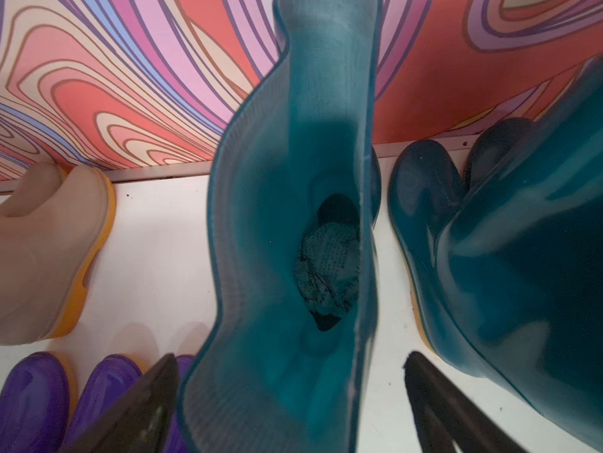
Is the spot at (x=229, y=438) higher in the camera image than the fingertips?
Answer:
no
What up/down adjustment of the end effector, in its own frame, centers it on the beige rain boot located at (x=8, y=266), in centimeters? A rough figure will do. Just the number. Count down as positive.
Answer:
9
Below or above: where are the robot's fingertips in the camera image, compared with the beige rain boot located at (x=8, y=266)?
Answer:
below
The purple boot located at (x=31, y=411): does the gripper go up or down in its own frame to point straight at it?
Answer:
down
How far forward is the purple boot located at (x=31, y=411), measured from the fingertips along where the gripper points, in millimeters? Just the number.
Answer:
113
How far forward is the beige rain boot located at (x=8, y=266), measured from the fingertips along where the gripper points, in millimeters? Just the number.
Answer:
179
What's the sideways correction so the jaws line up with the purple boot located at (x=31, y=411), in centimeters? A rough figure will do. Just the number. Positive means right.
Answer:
-30
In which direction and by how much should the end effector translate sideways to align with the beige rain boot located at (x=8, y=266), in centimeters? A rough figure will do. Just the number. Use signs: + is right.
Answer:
-33
